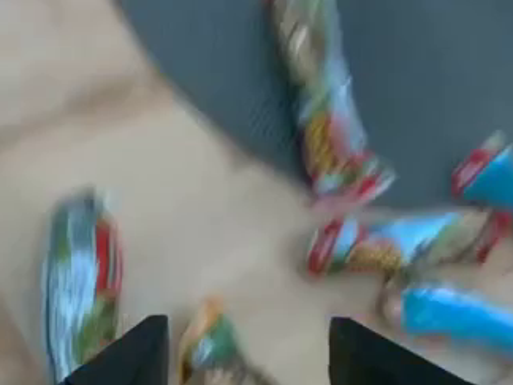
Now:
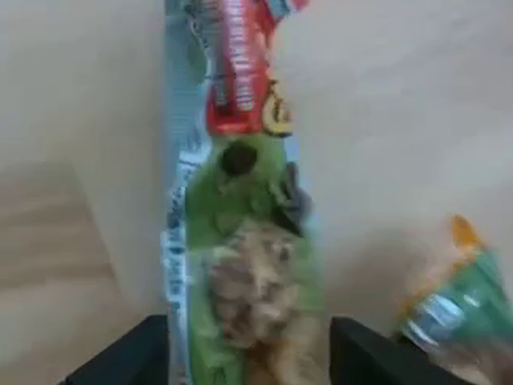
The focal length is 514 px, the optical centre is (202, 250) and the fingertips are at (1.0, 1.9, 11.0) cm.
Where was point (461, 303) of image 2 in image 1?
[214, 344]
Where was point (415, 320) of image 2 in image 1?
[193, 356]
